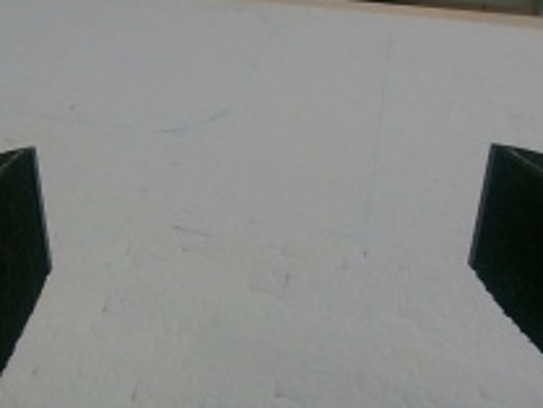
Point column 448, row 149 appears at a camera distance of 10.0 in.
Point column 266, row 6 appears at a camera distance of 16.1 in.
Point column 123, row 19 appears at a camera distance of 15.0 in.
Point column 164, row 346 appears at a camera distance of 6.2 in.
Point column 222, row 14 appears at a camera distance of 15.4 in.
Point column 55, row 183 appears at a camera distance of 8.7 in.
